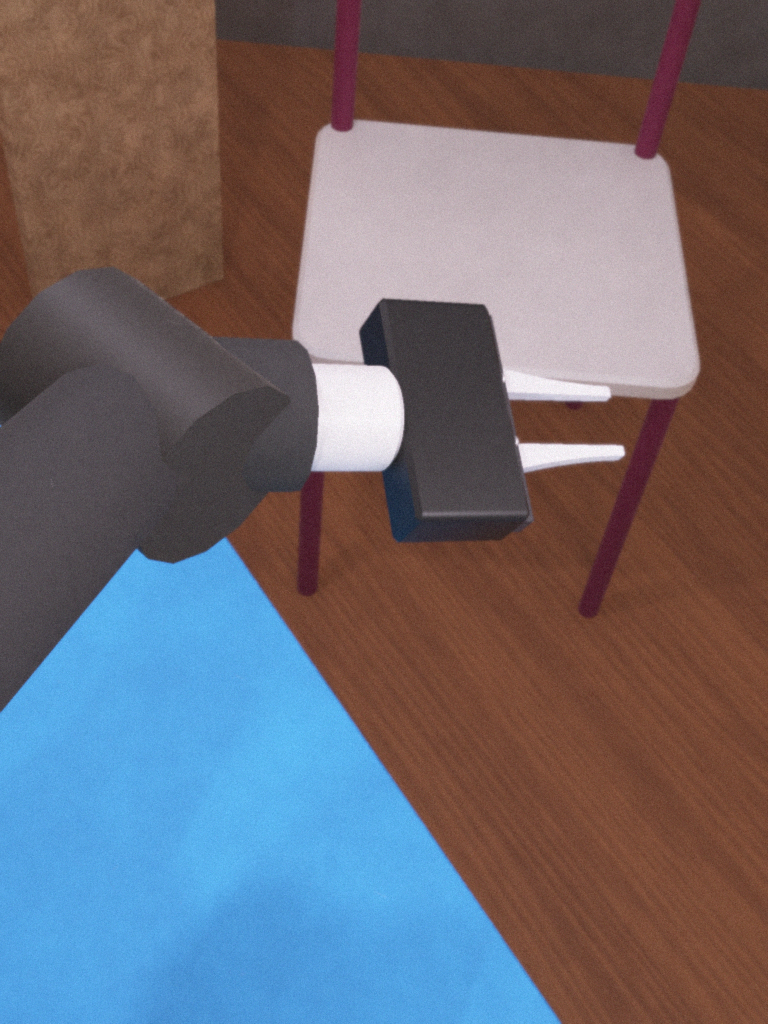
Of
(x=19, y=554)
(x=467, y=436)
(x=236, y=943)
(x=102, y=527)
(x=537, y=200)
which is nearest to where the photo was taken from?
(x=19, y=554)

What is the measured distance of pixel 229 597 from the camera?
87.8cm

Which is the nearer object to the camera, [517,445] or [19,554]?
[19,554]

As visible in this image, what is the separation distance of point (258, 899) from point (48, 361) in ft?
1.226

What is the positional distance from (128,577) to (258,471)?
35.5cm

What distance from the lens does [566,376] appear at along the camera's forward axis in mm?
1331

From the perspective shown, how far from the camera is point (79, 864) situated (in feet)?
2.472

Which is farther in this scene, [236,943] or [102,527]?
[236,943]

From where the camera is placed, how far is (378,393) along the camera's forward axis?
0.578 m

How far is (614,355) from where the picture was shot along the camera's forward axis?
1.351 meters

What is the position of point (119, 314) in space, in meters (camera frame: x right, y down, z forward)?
(-0.112, -0.083, 0.533)

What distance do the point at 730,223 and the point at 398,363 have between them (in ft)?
5.918

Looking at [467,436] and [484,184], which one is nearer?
[467,436]

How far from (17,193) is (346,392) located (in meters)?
1.299

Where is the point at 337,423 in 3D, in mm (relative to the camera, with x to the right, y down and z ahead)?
(-21, -40, 569)

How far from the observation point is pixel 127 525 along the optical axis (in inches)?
18.61

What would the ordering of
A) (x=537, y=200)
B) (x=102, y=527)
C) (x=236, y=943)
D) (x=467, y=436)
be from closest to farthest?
(x=102, y=527) < (x=467, y=436) < (x=236, y=943) < (x=537, y=200)

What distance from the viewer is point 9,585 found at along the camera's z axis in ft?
1.319

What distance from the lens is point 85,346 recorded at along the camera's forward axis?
52.3 cm

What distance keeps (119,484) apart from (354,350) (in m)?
0.874

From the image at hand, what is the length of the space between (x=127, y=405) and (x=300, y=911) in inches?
14.83

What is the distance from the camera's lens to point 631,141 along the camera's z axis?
236.7 cm

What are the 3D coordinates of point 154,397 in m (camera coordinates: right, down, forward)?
(-0.092, -0.046, 0.508)
